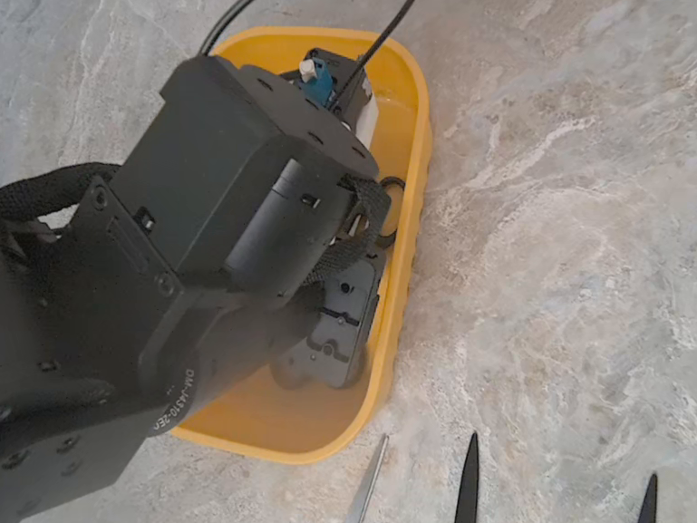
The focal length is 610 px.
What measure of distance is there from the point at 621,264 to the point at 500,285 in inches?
3.09

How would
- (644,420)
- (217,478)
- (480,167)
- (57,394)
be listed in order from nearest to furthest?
1. (57,394)
2. (644,420)
3. (480,167)
4. (217,478)

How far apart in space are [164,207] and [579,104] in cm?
30.9

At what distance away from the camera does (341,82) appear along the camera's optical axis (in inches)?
9.84

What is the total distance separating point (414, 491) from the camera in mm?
394

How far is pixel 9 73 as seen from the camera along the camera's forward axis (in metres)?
0.598

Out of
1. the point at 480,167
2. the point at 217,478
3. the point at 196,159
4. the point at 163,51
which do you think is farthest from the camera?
the point at 163,51

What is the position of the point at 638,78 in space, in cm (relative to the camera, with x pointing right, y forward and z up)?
(19.7, 38.2, 11.5)

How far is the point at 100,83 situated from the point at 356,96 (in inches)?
14.51

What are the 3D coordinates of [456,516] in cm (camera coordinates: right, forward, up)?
(6.9, 37.7, -14.7)

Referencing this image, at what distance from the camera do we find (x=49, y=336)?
0.172 meters

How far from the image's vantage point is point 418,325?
0.412m

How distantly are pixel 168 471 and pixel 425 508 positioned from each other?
7.49 inches

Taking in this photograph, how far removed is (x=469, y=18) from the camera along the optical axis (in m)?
0.436

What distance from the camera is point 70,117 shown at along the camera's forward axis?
56.1cm

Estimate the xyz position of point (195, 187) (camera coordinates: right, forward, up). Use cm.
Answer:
(-4.1, 18.1, 2.0)

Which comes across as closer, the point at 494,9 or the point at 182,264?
the point at 182,264

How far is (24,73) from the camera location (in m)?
0.591

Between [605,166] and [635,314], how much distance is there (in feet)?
0.306

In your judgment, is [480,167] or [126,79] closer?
[480,167]

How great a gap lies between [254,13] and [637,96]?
31.0 centimetres

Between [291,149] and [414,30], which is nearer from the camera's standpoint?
[291,149]

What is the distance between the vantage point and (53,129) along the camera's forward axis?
56.5 centimetres
